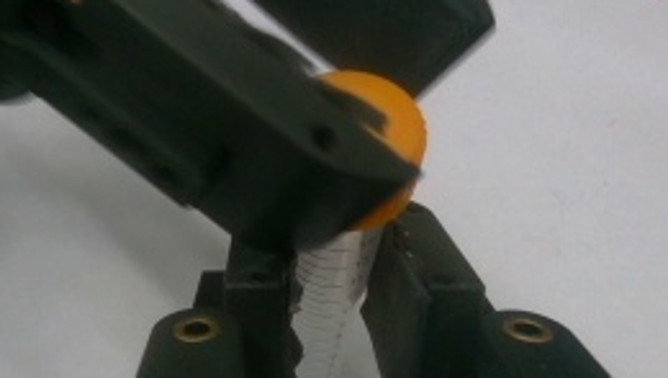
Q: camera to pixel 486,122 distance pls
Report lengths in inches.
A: ~12.5 inches.
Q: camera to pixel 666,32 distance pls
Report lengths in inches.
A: ~15.2 inches.
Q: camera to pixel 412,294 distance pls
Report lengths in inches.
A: ~3.1 inches.
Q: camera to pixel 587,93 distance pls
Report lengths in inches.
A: ~13.4 inches.
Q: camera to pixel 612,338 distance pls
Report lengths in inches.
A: ~9.4 inches.
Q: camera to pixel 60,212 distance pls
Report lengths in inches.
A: ~10.0 inches.
